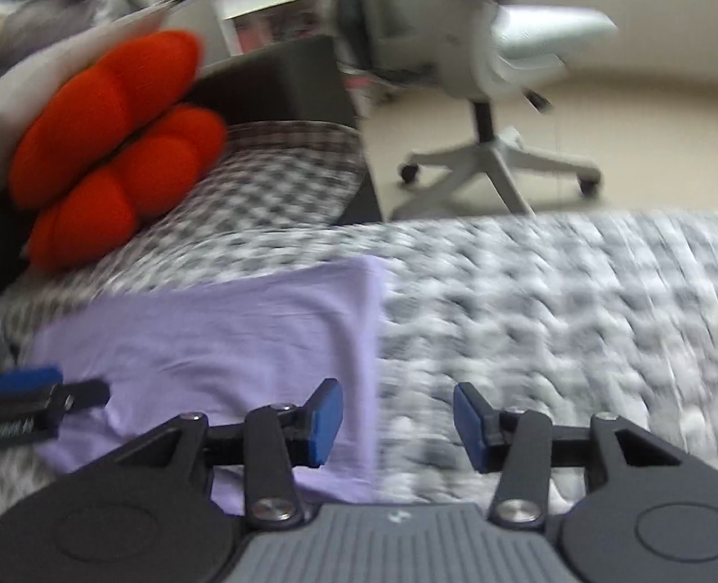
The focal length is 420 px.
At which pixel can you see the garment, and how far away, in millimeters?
[214,332], 269 millimeters

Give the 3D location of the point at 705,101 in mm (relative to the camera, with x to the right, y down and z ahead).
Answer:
(1519, -859, 1227)

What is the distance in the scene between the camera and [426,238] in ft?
0.992

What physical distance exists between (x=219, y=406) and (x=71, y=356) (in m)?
0.187

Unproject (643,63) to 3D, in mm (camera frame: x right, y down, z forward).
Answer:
(1286, -1066, 1377)

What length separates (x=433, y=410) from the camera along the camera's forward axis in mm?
192

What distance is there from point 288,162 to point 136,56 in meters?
0.274

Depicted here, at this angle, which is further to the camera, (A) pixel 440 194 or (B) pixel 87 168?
(A) pixel 440 194

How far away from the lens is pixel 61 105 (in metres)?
0.391

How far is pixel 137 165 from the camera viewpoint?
479mm

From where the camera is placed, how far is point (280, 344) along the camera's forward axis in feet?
0.795

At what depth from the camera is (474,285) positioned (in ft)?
0.811

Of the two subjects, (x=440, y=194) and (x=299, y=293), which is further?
(x=440, y=194)

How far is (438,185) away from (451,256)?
724 millimetres

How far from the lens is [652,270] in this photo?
8.30 inches

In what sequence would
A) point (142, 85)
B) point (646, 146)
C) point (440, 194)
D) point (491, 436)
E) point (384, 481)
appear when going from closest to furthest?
point (491, 436) → point (384, 481) → point (142, 85) → point (440, 194) → point (646, 146)

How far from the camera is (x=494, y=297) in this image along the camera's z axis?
0.768 ft

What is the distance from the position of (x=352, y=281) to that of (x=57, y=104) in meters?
0.474
